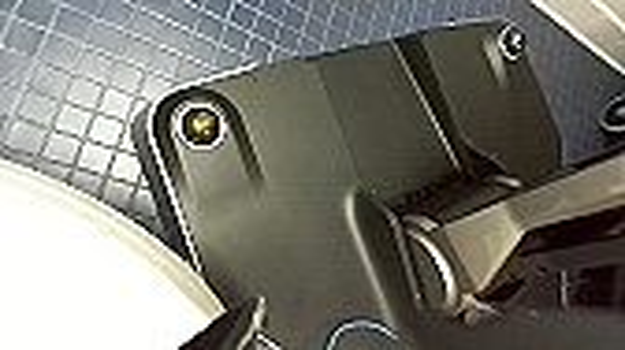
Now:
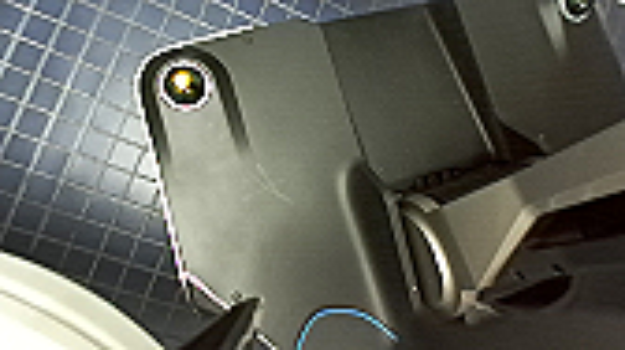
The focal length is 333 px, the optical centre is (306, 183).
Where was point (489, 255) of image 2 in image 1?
[487, 264]
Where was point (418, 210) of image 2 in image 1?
[419, 228]
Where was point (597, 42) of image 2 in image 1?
[528, 76]
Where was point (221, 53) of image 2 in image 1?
[232, 94]
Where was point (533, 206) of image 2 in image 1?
[521, 227]
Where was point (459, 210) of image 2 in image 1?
[459, 229]
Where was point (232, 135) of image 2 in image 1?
[247, 173]
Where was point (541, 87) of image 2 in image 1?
[492, 115]
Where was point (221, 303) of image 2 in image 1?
hidden
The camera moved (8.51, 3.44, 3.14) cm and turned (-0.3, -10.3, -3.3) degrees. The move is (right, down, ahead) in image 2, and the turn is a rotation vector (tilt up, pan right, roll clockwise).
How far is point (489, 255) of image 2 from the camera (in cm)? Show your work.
In image 1: (487, 264)
Lens distortion: small
Without the rotation = (487, 264) rotated by (0.3, 10.3, 3.3) degrees = (568, 286)
Shift in x = 568 - 489 = 79 px
Pixels from centre = 568 - 306 = 262 px
Depth = (focal length * move right - pixels from centre * move ahead) / shift = (333 * 8.51 - 262 * 3.14) / 79 = (2833.83 - 822.68) / 79 = 2011.15 / 79 = 25.5 cm
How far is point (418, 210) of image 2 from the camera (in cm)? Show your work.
In image 1: (419, 228)
Lens distortion: small
Without the rotation = (419, 228) rotated by (0.3, 10.3, 3.3) degrees = (488, 239)
Shift in x = 488 - 418 = 70 px
Pixels from centre = 488 - 306 = 182 px
Depth = (focal length * move right - pixels from centre * move ahead) / shift = (333 * 8.51 - 182 * 3.14) / 70 = (2833.83 - 571.48) / 70 = 2262.35 / 70 = 32.3 cm
